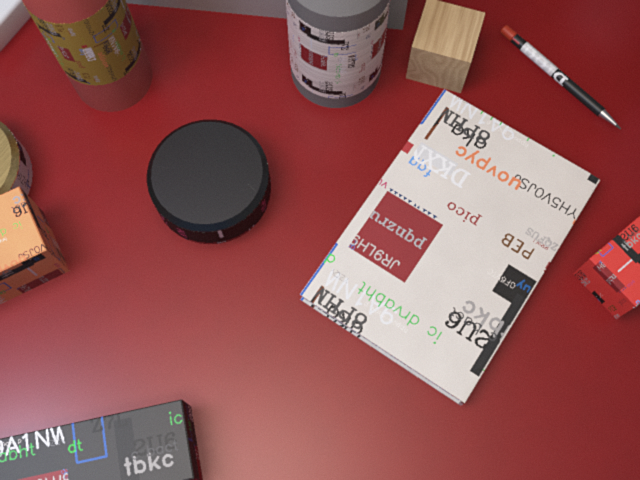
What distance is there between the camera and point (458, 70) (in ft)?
1.867

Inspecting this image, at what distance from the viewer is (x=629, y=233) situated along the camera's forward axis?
0.520m

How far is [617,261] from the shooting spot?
51.4cm

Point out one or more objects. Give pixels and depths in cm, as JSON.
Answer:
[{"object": "pen", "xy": [557, 74], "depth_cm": 59.3}, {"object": "can", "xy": [209, 181], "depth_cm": 53.6}]

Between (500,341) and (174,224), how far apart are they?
0.234 metres

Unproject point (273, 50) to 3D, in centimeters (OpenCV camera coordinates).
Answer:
(-3.6, -14.8, 60.9)

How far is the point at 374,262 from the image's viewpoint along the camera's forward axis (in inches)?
21.17

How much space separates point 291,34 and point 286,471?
0.293 metres

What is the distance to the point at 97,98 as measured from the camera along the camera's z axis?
0.573 metres

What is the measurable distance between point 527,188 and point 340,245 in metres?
0.140

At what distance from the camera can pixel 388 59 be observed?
1.989 ft

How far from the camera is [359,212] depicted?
0.549 meters

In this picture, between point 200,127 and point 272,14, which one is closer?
point 200,127

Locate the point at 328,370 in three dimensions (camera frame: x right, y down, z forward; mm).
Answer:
(6, 89, 529)

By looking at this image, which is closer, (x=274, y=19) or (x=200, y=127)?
(x=200, y=127)

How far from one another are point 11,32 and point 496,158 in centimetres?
38.4

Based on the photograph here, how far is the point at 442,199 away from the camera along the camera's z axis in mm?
552

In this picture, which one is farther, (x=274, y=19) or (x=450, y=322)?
(x=274, y=19)
